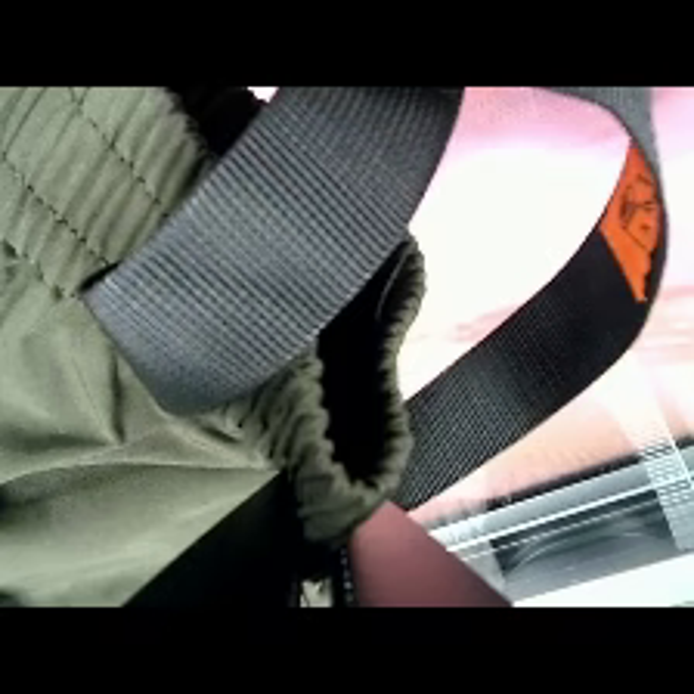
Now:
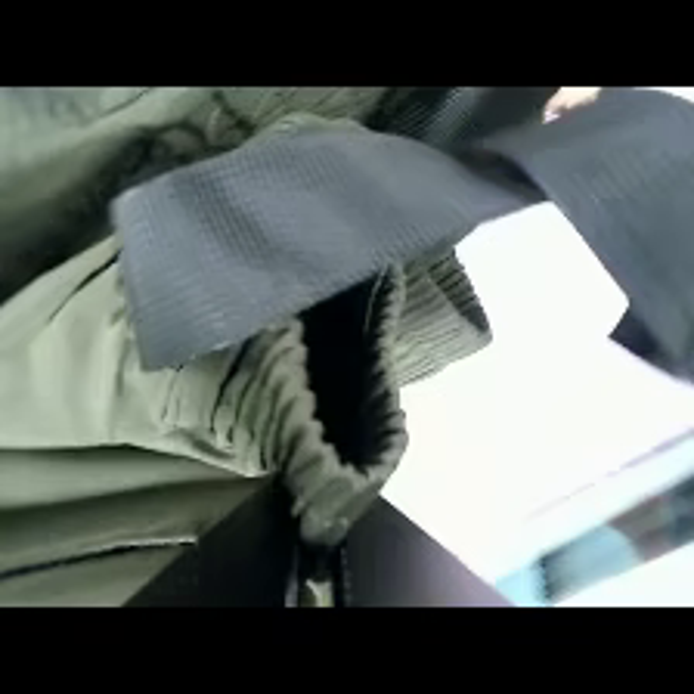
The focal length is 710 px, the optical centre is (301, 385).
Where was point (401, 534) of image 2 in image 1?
on the gripper
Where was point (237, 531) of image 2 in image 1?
on the gripper
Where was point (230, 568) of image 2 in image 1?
on the gripper
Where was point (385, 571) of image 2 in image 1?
on the gripper
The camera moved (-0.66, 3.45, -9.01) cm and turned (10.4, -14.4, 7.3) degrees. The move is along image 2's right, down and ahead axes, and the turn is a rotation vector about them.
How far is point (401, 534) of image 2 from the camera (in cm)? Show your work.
In image 1: it moves with the camera, so can't triangulate
Depth by eye ≈ 12.1 cm
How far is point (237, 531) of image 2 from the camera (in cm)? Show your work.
In image 1: it moves with the camera, so can't triangulate
Depth by eye ≈ 12.3 cm
